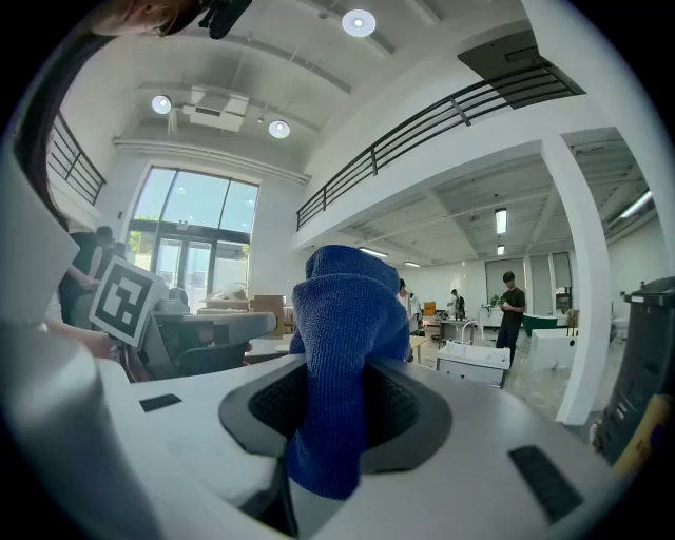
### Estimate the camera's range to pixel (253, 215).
411.4 centimetres, roughly.

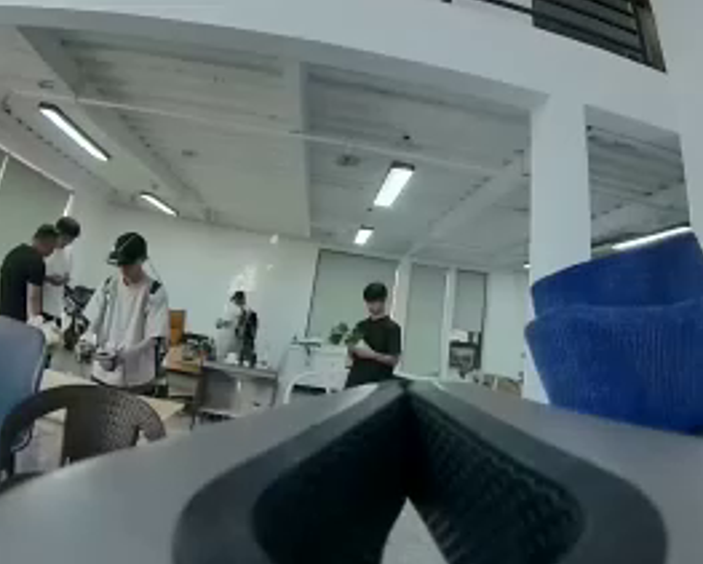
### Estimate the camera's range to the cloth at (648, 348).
12.1 centimetres, roughly.

